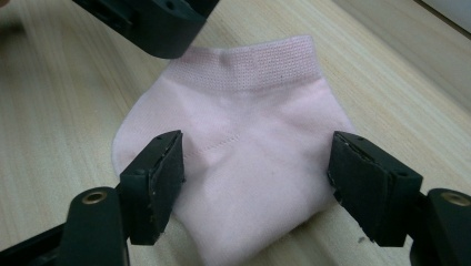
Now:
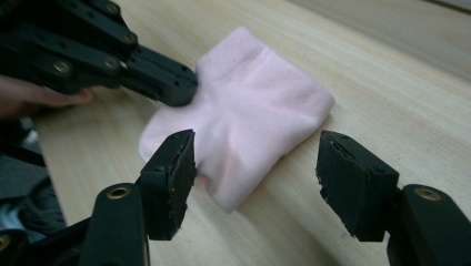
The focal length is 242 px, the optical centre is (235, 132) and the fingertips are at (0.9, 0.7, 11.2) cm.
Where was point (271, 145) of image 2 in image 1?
[311, 201]
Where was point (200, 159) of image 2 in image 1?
[213, 197]
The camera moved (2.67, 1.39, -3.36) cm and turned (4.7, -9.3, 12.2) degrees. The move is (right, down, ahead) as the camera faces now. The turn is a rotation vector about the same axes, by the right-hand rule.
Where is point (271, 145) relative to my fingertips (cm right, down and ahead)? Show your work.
In image 1: (311, 201)
Lens distortion: small
Without the rotation = (311, 201) rotated by (-4.7, 9.3, -12.2) degrees = (376, 205)
Shift in x = 376 − 271 = 105 px
Pixels from centre = 376 − 235 = 141 px
Depth = (focal length × move right − pixels from centre × move ahead) ÷ shift = (242 × 2.67 − 141 × (-3.36)) ÷ 105 = (646.14 − (-473.76)) ÷ 105 = 1119.9 ÷ 105 = 10.7 cm
Right of the camera = (x − centre x) × depth ÷ focal length = (271 − 235) × 10.7 ÷ 242 = 1.6 cm
Down from the camera = (y − centre y) × depth ÷ focal length = (145 − 132) × 10.7 ÷ 242 = 0.6 cm
From the fingertips = (right, down, depth) − fingertips = (1.6, 0.6, 10.7) − (0.9, 0.7, 11.2) = (0.7, -0.1, -0.5) cm
Would closing now pinch that exact spot? yes
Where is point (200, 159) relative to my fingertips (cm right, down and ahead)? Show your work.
In image 1: (213, 197)
Lens distortion: small
Without the rotation = (213, 197) rotated by (-4.7, 9.3, -12.2) degrees = (269, 218)
Shift in x = 269 − 200 = 69 px
Pixels from centre = 269 − 235 = 34 px
Depth = (focal length × move right − pixels from centre × move ahead) ÷ shift = (242 × 2.67 − 34 × (-3.36)) ÷ 69 = (646.14 − (-114.24)) ÷ 69 = 760.38 ÷ 69 = 11.0 cm
Right of the camera = (x − centre x) × depth ÷ focal length = (200 − 235) × 11.0 ÷ 242 = -1.6 cm
Down from the camera = (y − centre y) × depth ÷ focal length = (159 − 132) × 11.0 ÷ 242 = 1.2 cm
From the fingertips = (right, down, depth) − fingertips = (-1.6, 1.2, 11.0) − (0.9, 0.7, 11.2) = (-2.5, 0.5, -0.2) cm
Would closing now pinch that exact spot? maybe
